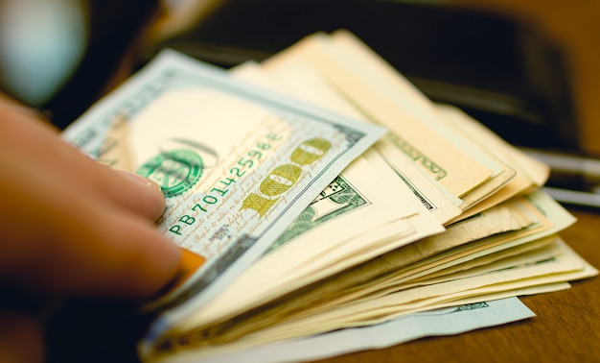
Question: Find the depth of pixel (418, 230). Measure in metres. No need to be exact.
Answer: around 0.15 m

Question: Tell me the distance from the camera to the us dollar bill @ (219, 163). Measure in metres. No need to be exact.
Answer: around 0.18 m

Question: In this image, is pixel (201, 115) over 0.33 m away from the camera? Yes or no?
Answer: no

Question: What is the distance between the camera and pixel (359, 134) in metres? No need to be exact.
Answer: around 0.18 m

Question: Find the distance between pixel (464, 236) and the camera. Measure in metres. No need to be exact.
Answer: around 0.16 m

